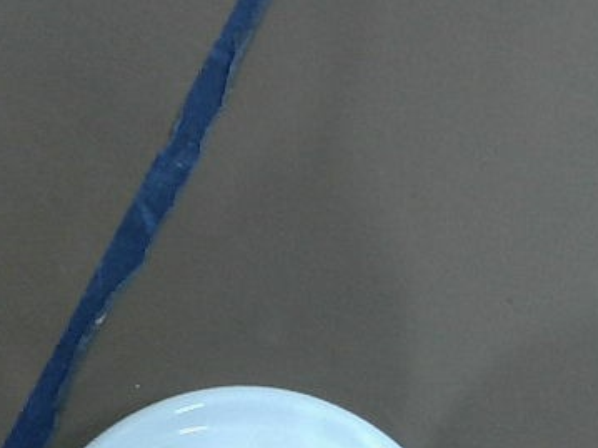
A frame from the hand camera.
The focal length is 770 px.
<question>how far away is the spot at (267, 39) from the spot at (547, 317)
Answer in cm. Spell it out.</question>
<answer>Ten centimetres.</answer>
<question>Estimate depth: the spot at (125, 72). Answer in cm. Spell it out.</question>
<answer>Nineteen centimetres.</answer>
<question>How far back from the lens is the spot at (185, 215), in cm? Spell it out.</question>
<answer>Nineteen centimetres.</answer>
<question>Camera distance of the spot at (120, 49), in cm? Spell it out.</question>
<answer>Nineteen centimetres.</answer>
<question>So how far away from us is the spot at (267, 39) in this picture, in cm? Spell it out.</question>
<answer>Nineteen centimetres.</answer>
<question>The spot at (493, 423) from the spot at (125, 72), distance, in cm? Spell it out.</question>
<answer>Twelve centimetres.</answer>
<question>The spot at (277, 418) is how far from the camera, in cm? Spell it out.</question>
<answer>Seventeen centimetres.</answer>
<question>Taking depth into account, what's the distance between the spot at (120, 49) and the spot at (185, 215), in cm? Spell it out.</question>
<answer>Four centimetres.</answer>
